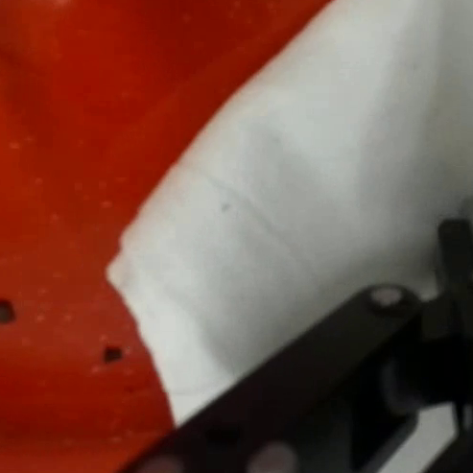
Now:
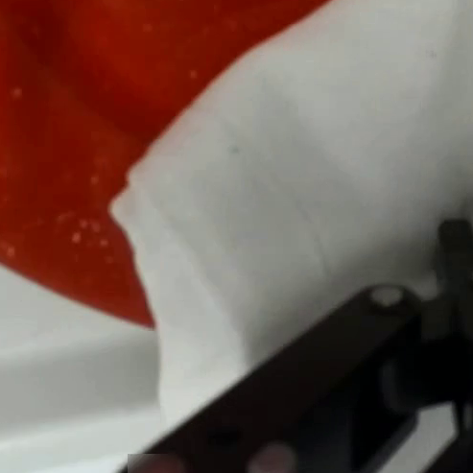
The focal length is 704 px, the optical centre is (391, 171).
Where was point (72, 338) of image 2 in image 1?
out of view
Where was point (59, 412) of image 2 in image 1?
out of view
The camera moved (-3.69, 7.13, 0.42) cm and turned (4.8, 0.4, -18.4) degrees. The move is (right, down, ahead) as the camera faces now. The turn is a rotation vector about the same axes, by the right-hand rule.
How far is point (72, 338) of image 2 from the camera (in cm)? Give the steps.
Match in image 1: out of view, so can't triangulate
Estimated depth ≈ 17.1 cm
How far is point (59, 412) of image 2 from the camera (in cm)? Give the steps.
Match in image 1: out of view, so can't triangulate
Estimated depth ≈ 17.6 cm
